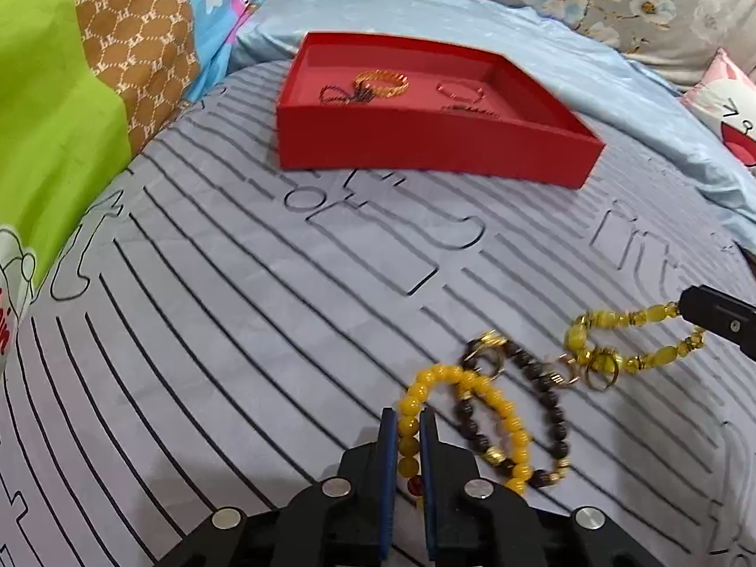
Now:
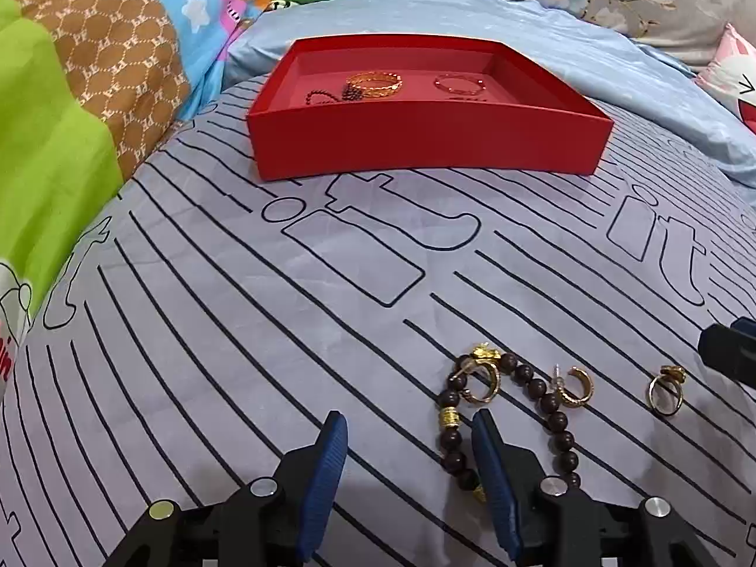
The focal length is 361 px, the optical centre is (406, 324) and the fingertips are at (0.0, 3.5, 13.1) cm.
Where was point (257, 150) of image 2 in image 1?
[282, 141]
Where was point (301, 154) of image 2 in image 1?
[323, 148]
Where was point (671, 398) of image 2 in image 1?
[643, 387]
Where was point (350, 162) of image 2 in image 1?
[366, 160]
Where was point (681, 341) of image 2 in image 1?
[651, 341]
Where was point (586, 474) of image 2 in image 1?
[574, 445]
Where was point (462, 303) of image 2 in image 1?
[471, 296]
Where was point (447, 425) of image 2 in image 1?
[462, 398]
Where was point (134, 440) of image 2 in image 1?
[165, 414]
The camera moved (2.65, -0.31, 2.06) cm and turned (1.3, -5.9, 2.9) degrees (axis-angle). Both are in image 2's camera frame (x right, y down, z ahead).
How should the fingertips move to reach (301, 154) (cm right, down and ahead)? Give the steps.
Same point in image 1: (323, 148)
Lens distortion: large, but it mostly cancels out here
Corrected for the turn = (323, 148) rotated by (-1.3, 5.9, -2.9) degrees = (354, 165)
Shift in x = 354 - 301 = 53 px
Pixels from centre = 354 - 406 = -52 px
Depth = (focal length * move right - pixels from centre * move ahead) / shift = (361 * 2.65 - (-52) * 2.06) / 53 = (956.65 - (-107.12)) / 53 = 1063.77 / 53 = 20.1 cm
Right of the camera ≈ -6.5 cm
Down from the camera ≈ -10.7 cm
From the fingertips = (right, down, depth) - fingertips = (-6.5, -10.7, 20.1) - (0.0, 3.5, 13.1) = (-6.5, -14.2, 7.0) cm
Would closing now pinch that exact spot? no
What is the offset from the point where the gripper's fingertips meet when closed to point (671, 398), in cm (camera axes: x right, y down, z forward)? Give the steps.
Same point in image 1: (643, 387)
Lens distortion: too large to triangulate
Depth ≈ 13.7 cm
Right of the camera ≈ 12.8 cm
Down from the camera ≈ 3.6 cm
From the fingertips = (right, down, depth) - fingertips = (12.8, 3.6, 13.7) - (0.0, 3.5, 13.1) = (12.8, 0.1, 0.6) cm
Would closing now pinch that exact spot? no
